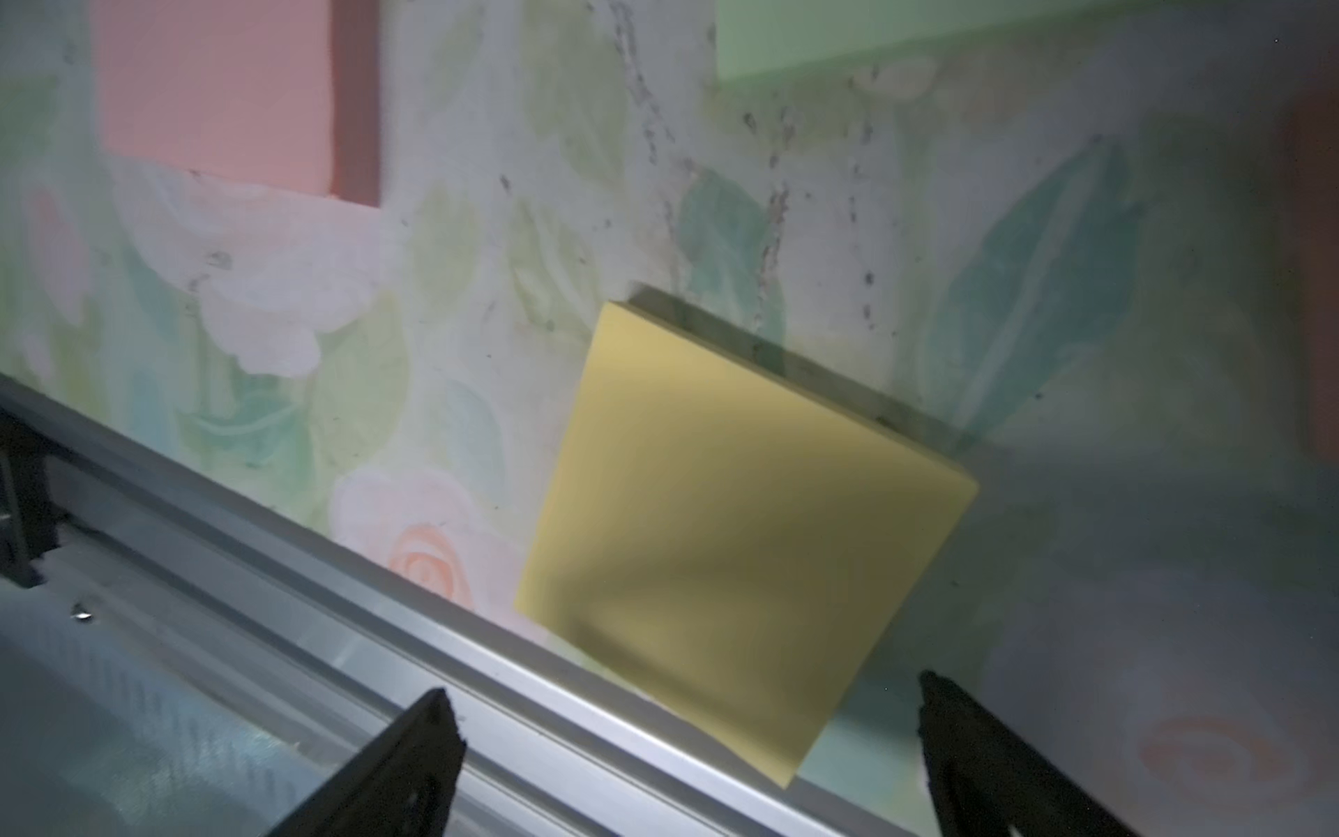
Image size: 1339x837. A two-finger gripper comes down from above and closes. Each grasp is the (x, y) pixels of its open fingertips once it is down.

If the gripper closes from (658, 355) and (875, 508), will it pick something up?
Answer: No

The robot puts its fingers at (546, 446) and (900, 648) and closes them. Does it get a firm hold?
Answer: Yes

